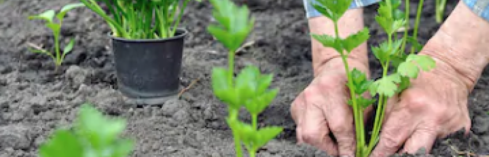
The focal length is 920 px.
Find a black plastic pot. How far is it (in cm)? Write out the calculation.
Position in the image: (149, 67)
Edges: (118, 84), (183, 49)
Apparent span = √((183 - 118)² + (84 - 49)²) = 74 px
Actual span ≈ 12.5 cm
Depth = focal length × actual span / apparent span = 920 × 12.5 / 74 = 155.4 cm
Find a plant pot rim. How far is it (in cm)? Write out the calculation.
Position in the image: (153, 40)
Edges: (111, 37), (188, 34)
Apparent span = √((188 - 111)² + (37 - 34)²) = 77 px
Actual span ≈ 13.5 cm
Depth = focal length × actual span / apparent span = 920 × 13.5 / 77 = 161.3 cm
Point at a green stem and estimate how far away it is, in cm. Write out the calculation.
Position in the image: (380, 105)
Edges: (368, 153), (391, 35)
Apparent span = √((391 - 368)² + (153 - 35)²) = 120 px
Actual span ≈ 18.0 cm
Depth = focal length × actual span / apparent span = 920 × 18.0 / 120 = 138.0 cm
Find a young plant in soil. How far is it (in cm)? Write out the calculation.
Position in the image: (56, 33)
Edges: (55, 70), (63, 6)
Apparent span = √((63 - 55)² + (70 - 6)²) = 64 px
Actual span ≈ 11.9 cm
Depth = focal length × actual span / apparent span = 920 × 11.9 / 64 = 171.1 cm
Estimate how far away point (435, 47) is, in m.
1.438
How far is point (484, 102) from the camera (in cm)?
160.8
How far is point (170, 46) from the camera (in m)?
1.535
